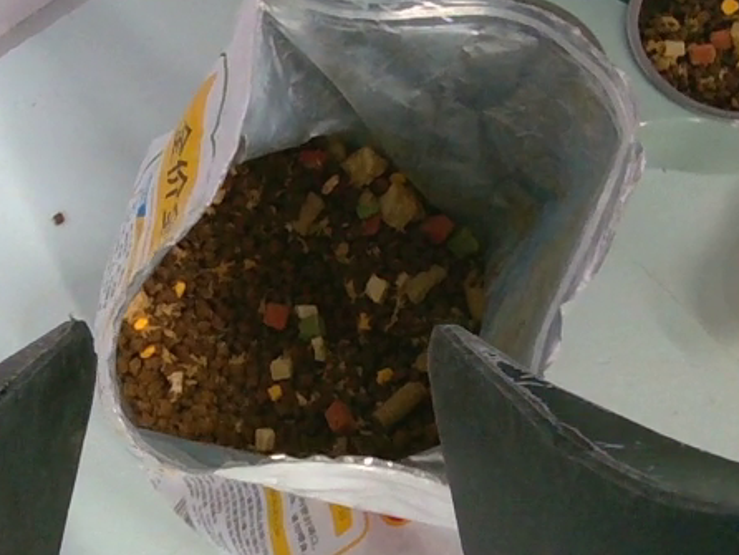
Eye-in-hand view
Would you need to slide right to line up with the bag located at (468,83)? (Y/N) Y.
With 30 centimetres more along my pointing direction, would I still be short of the bag? (Y/N) N.
